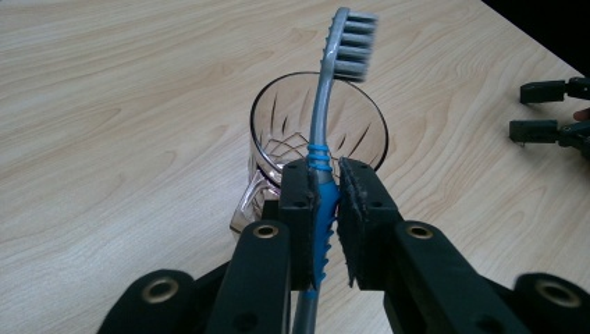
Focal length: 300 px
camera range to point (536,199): 293 millimeters
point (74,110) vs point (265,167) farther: Point (74,110)
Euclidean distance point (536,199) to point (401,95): 167 millimeters
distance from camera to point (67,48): 280 millimeters
